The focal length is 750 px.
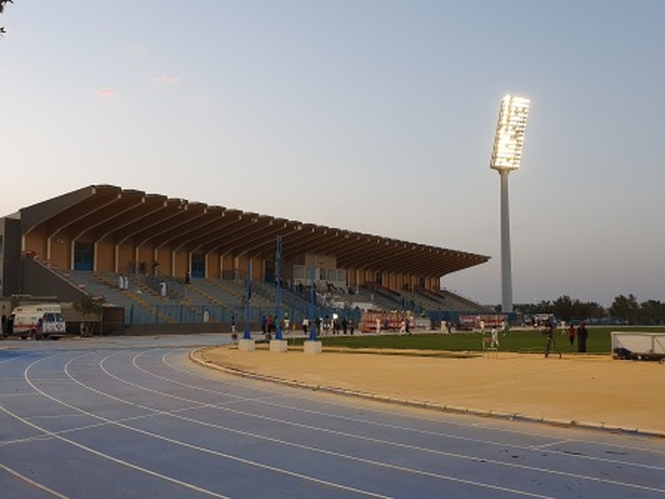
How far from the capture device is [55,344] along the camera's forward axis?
48233 mm

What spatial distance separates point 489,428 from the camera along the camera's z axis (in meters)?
15.1

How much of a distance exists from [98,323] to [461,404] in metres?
51.0

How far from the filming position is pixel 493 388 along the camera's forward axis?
22.0 meters

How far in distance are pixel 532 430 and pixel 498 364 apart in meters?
15.8

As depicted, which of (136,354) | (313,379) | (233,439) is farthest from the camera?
(136,354)

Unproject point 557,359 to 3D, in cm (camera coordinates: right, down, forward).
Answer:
(968, 473, 3287)

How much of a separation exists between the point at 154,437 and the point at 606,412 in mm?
9945

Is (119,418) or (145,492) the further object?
(119,418)

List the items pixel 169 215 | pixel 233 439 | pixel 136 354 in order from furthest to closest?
pixel 169 215
pixel 136 354
pixel 233 439

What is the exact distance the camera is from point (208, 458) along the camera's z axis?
11330 mm

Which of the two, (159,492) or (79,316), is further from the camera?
(79,316)

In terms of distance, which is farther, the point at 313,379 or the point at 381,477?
the point at 313,379

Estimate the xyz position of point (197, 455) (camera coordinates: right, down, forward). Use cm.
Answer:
(-210, 321, 1154)

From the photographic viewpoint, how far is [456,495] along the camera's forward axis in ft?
30.6

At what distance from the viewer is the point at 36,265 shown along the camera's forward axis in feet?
225

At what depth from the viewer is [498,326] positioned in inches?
3161

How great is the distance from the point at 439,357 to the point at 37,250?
48.5 m

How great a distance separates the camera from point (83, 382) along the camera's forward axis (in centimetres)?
2297

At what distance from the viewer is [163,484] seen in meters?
9.56

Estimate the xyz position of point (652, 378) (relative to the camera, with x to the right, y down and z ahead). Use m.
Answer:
(9.93, 4.01, 23.89)

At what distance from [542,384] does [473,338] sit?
36083 mm

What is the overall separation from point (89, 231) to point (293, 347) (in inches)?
1444
